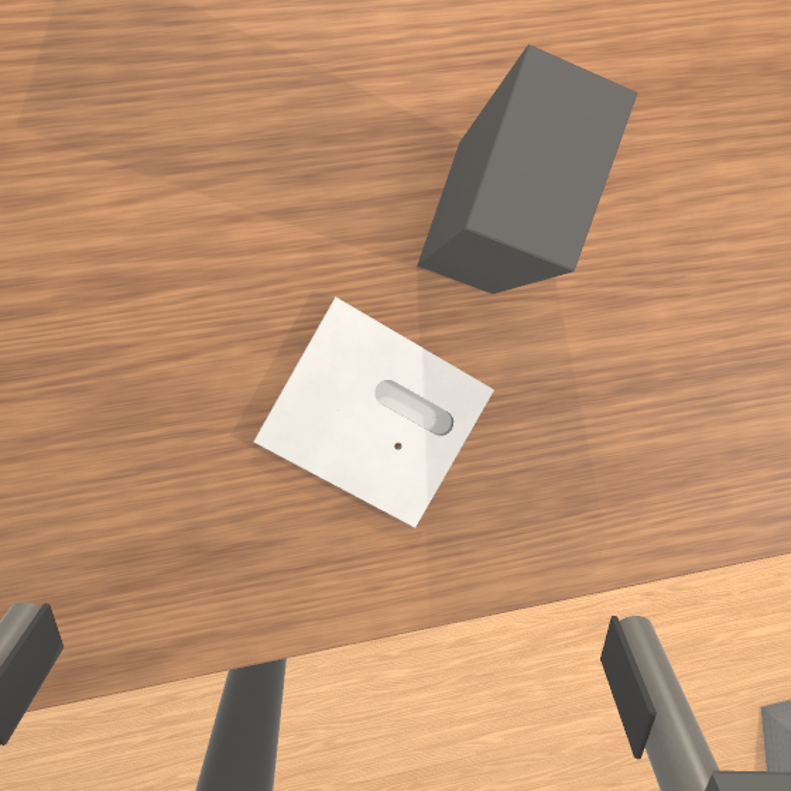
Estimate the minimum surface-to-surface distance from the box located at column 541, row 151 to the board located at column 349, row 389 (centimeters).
4.5 centimetres
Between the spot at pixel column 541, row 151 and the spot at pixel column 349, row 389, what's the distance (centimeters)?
18.3 centimetres
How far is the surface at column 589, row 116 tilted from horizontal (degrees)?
0 degrees
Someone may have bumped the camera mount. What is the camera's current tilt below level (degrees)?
81 degrees
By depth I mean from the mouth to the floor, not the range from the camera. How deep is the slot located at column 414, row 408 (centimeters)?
0.7 centimetres
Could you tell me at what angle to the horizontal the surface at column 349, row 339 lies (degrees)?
0 degrees
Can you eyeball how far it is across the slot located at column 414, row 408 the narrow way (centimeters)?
1.7 centimetres
